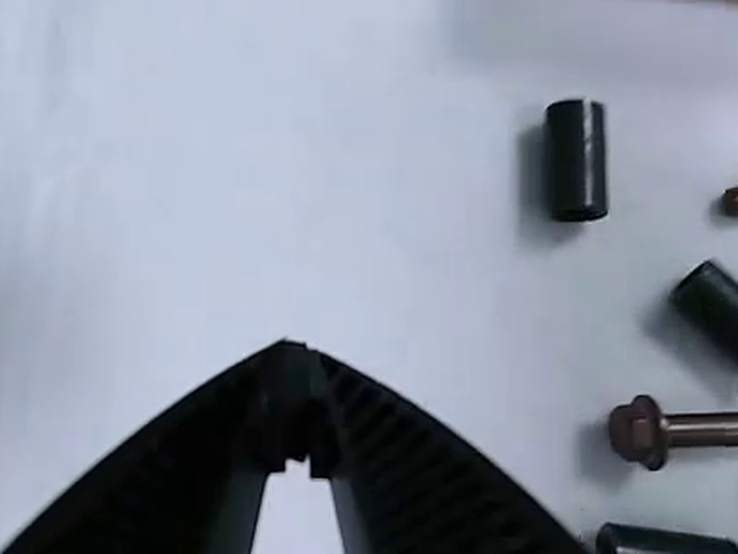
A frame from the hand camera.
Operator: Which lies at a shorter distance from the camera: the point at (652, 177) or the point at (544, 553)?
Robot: point at (544, 553)
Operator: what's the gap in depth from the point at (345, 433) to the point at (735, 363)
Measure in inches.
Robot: 5.1
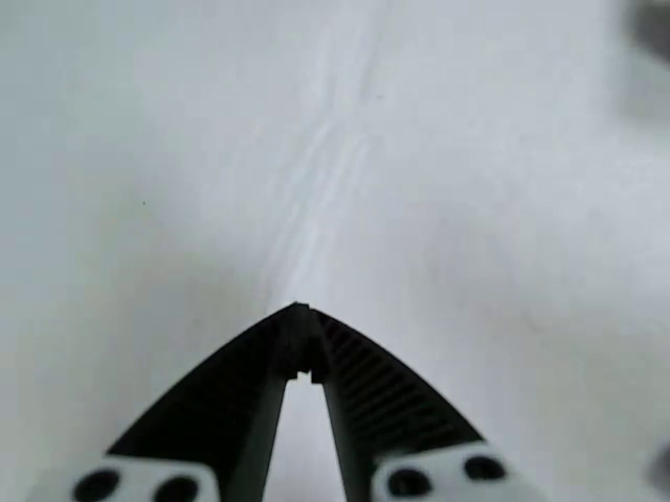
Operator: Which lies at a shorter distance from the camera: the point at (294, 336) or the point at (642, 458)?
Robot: point at (294, 336)
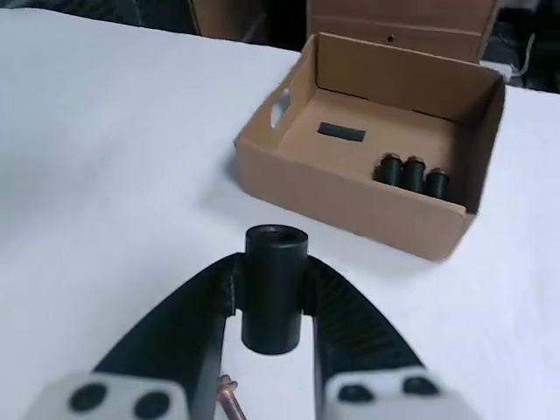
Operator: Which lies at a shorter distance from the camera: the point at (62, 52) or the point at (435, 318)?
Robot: point at (435, 318)
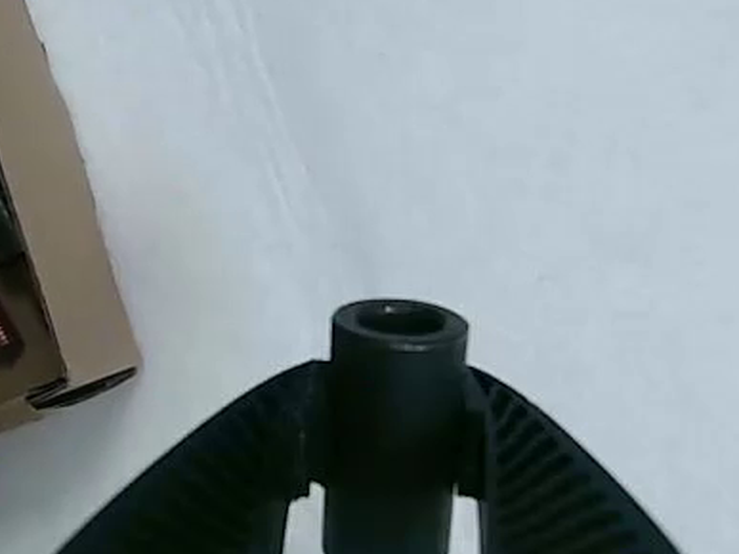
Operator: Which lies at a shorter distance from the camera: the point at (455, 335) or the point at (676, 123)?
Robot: point at (455, 335)
